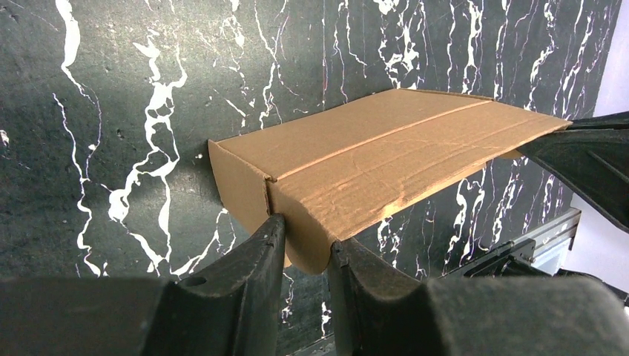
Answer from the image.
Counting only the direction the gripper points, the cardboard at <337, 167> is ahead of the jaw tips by 2.1 centimetres.
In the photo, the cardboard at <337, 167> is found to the right of the gripper.
